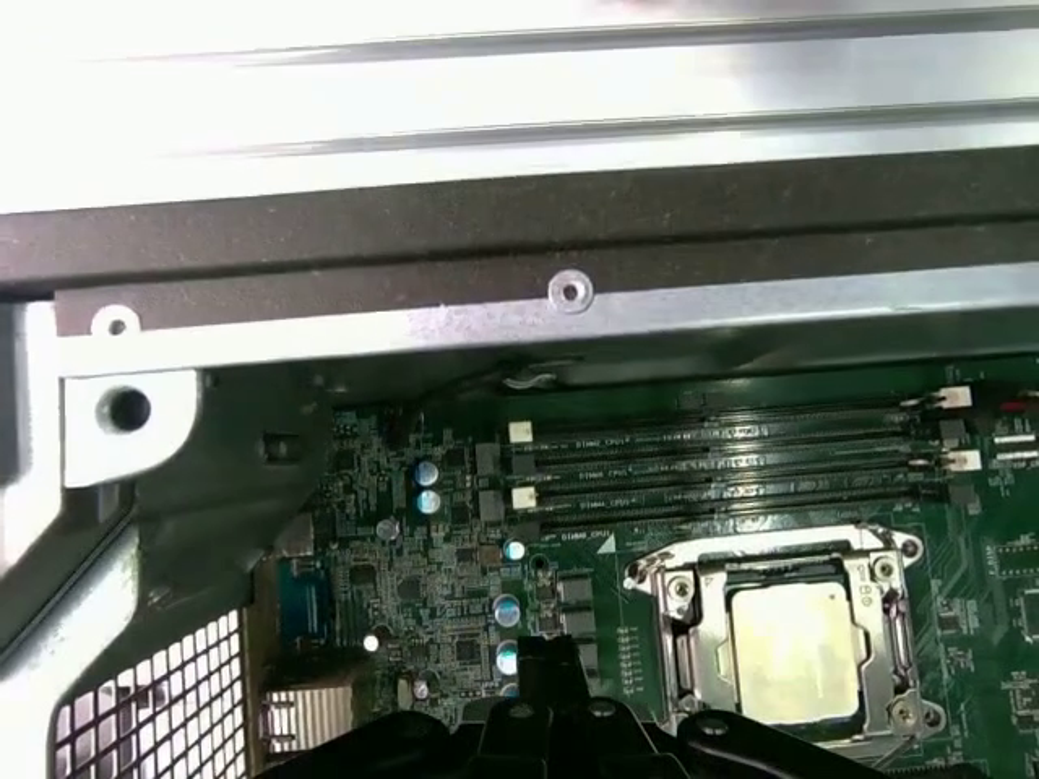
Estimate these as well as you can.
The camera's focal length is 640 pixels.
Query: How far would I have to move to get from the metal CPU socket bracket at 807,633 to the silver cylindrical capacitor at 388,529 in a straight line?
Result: About 140 mm
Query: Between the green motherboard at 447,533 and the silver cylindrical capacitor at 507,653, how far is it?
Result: About 43 mm
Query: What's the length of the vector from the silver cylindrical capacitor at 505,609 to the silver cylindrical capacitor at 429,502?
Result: About 42 mm
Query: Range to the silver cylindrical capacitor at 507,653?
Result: About 205 mm
